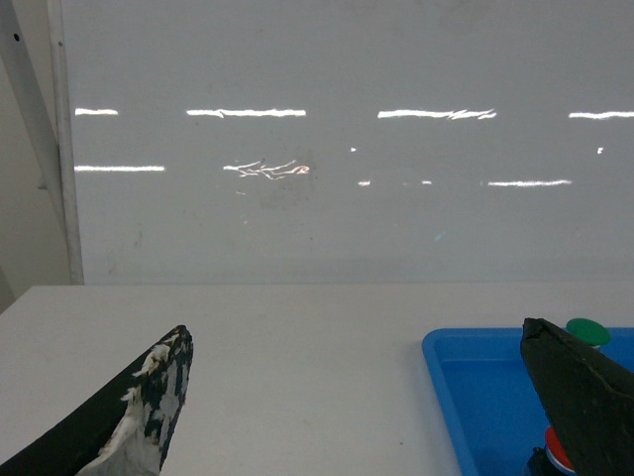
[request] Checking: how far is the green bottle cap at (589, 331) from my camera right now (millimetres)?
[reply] Roughly 400 millimetres.
